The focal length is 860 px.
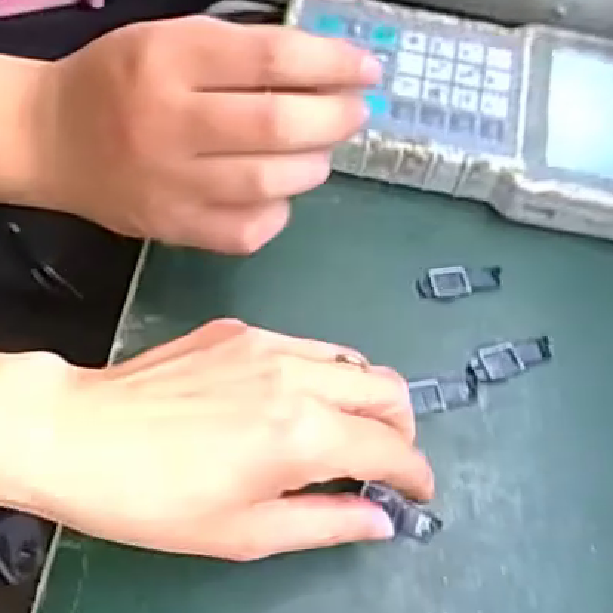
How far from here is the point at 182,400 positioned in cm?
27.4

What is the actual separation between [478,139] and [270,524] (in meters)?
0.220

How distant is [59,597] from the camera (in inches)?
12.55

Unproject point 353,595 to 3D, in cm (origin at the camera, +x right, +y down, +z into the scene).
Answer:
(1.8, 11.2, 33.1)

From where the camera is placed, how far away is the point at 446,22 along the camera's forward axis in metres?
0.449

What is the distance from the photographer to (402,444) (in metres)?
0.302

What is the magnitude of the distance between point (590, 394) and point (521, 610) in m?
0.102

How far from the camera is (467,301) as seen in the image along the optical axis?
401 mm

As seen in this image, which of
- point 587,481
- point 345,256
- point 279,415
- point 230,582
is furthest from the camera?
point 345,256

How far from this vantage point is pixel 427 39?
44.1 cm

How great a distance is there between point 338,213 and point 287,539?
0.176 m

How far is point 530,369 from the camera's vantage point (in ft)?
1.273

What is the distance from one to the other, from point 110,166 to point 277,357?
0.391 feet

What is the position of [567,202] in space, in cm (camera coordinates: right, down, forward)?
(12.3, -4.9, 40.9)

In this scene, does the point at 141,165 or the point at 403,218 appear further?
the point at 403,218

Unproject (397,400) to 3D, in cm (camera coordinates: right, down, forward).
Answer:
(3.3, 3.4, 30.8)

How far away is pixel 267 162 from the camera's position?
0.320 meters

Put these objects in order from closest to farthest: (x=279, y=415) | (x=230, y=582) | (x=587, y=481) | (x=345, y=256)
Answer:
(x=279, y=415) → (x=230, y=582) → (x=587, y=481) → (x=345, y=256)

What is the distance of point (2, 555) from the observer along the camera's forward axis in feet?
0.977

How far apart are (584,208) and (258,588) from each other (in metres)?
0.230

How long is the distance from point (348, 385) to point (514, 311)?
0.447ft

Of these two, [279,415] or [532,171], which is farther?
[532,171]

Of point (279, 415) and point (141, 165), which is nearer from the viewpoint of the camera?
point (279, 415)
